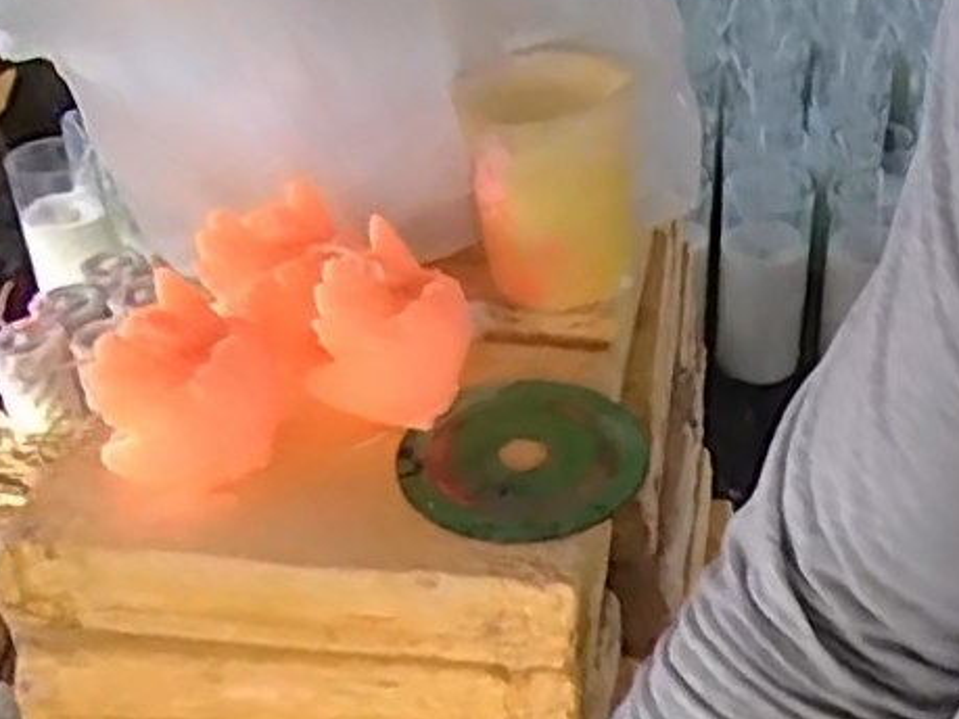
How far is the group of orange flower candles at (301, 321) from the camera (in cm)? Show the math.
Edge pixels: (85, 397), (459, 284)
Real span ≈ 15.2 cm
Span in pixels = √((459 − 85)² + (397 − 284)²) = 391 px
Focal length ≈ 1240 px
Distance from the camera = focal length × real span / span in pixels = 1240 × 15.2 / 391 = 48.2 cm
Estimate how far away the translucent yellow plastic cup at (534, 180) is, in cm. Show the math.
Edge pixels: (541, 48), (551, 312)
Real span ≈ 11.7 cm
Span in pixels = √((551 − 541)² + (312 − 48)²) = 264 px
Distance from the camera = focal length × real span / span in pixels = 1240 × 11.7 / 264 = 55.0 cm
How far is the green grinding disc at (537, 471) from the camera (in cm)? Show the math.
Edge pixels: (395, 461), (648, 461)
Real span ≈ 9.7 cm
Span in pixels = 648 − 395 = 253 px
Distance from the camera = focal length × real span / span in pixels = 1240 × 9.7 / 253 = 47.5 cm
